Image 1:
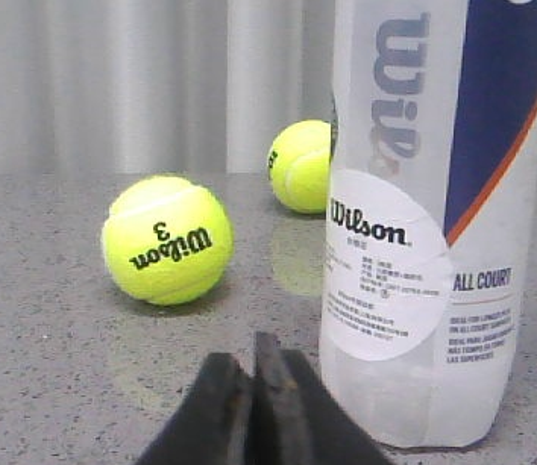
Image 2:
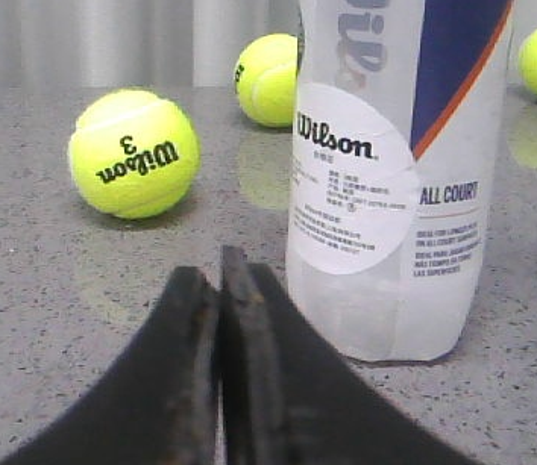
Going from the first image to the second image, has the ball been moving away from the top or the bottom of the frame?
the bottom
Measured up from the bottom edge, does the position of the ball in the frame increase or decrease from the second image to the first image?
decrease
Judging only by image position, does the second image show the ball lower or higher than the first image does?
higher
